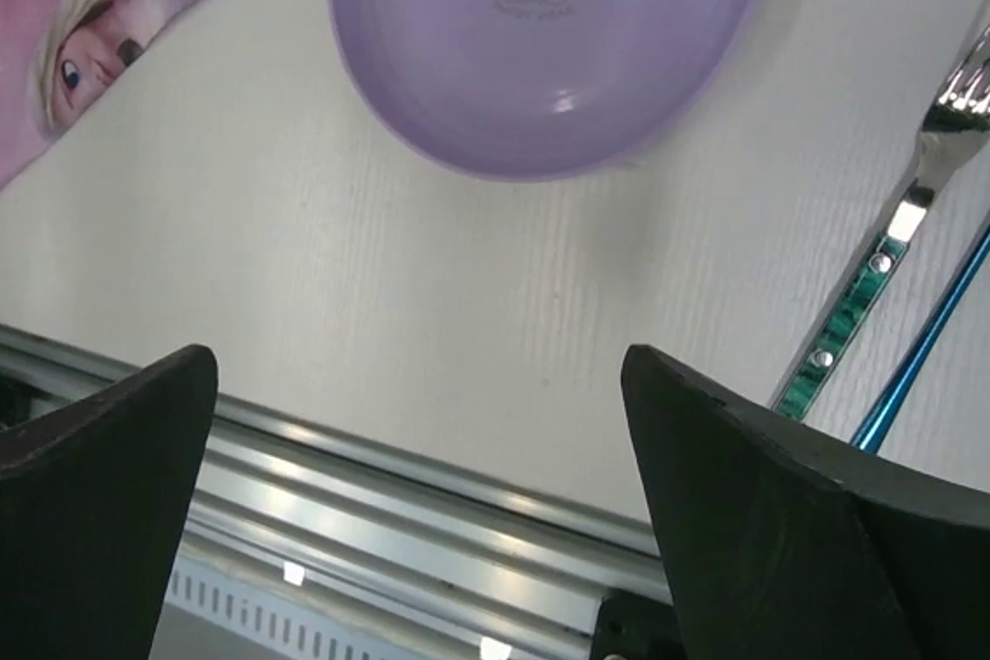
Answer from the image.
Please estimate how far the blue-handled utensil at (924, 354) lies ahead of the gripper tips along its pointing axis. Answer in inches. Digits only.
2.8
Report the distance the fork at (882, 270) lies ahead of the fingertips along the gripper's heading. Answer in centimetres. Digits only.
9.9
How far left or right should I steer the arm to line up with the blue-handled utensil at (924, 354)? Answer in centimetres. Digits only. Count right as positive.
21.2
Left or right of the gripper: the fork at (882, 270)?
right
